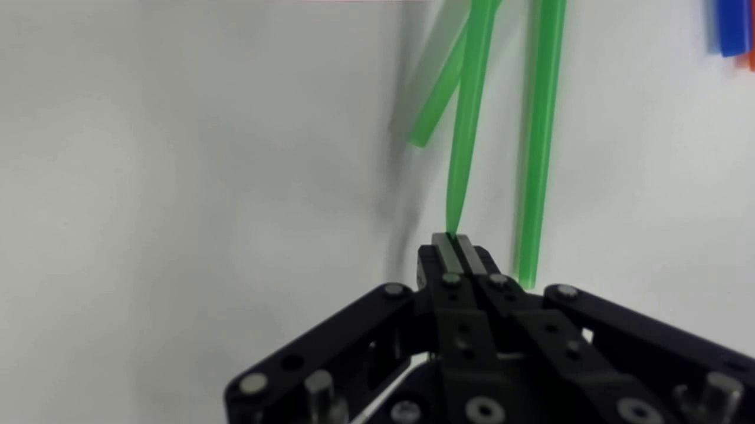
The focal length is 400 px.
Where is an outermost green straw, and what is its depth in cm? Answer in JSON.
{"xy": [431, 112], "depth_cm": 16.3}
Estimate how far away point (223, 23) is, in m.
0.16
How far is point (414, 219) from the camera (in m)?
0.19
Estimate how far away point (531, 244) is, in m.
0.18
